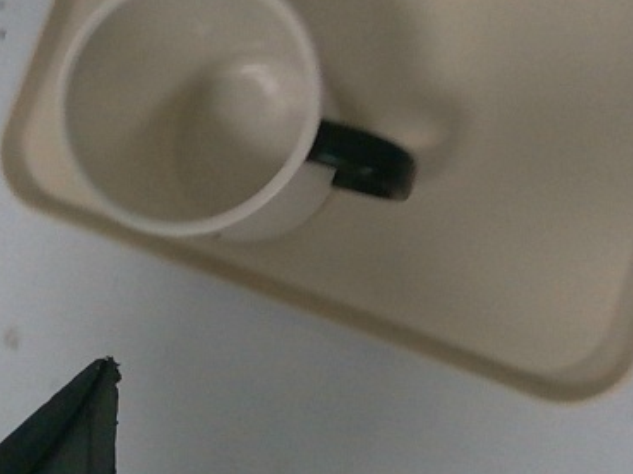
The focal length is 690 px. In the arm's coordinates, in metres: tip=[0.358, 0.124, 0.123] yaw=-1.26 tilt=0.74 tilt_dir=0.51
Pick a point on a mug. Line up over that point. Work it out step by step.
Mug: pixel (196, 107)
Where the gripper would land: (410, 352)
Gap right in the picture ≈ -0.101 m
Gap up in the picture ≈ 0.114 m
Picture right, in the arm's axes = (cos(yaw), sin(yaw)) = (cos(-1.26), sin(-1.26)) = (0.306, -0.952)
Picture up, in the arm's axes = (-sin(yaw), cos(yaw)) = (0.952, 0.306)
Move = gap right × picture right + gap up × picture up = -0.101 × (0.306, -0.952) + 0.114 × (0.952, 0.306) = (0.078, 0.131) m
Goal = tip + move = (0.358, 0.124) + (0.078, 0.131) = (0.436, 0.255) m
Length of the move = √(0.078² + 0.131²) = 0.152 m
Lined up before moving (within 0.02 m)? 0.152 ≥ 0.02, so no
